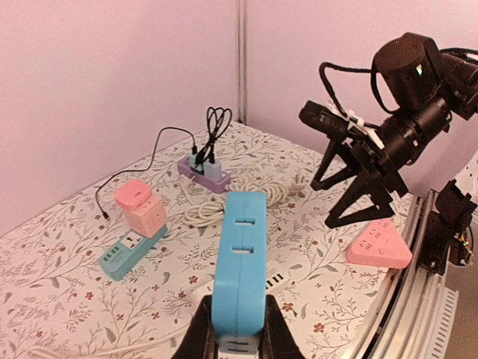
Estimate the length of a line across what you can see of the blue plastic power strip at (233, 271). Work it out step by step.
Actual size: about 1.6 cm
Edges: (215, 271), (265, 273)
Size in pixels = sqrt((265 - 215)^2 + (273 - 271)^2) = 50 px
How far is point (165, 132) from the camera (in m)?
0.77
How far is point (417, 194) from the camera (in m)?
0.65
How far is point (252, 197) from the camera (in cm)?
10.5
